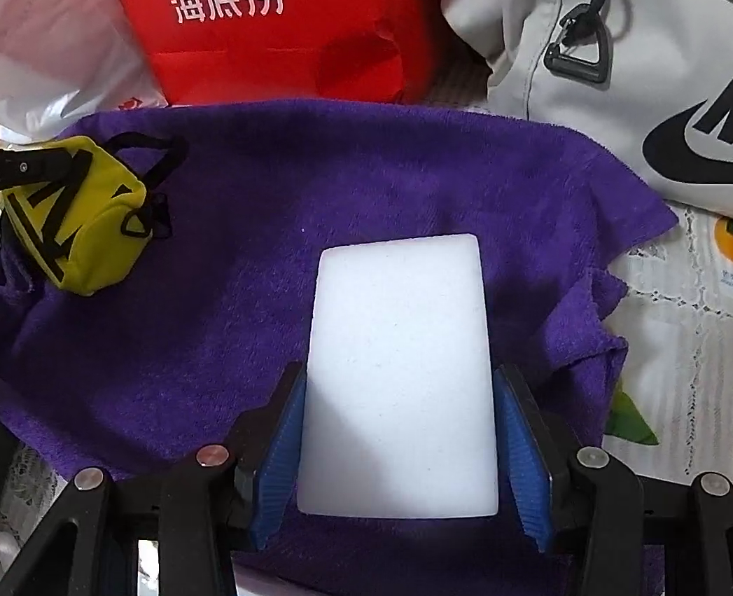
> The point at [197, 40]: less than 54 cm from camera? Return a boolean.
true
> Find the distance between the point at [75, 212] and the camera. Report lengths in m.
0.196 m
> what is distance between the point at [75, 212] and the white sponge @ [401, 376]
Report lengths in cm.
20.2 cm
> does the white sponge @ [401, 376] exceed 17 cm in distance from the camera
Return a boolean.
false
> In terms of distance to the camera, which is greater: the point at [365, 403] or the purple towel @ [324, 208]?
the purple towel @ [324, 208]
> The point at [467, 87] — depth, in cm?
26.8 cm
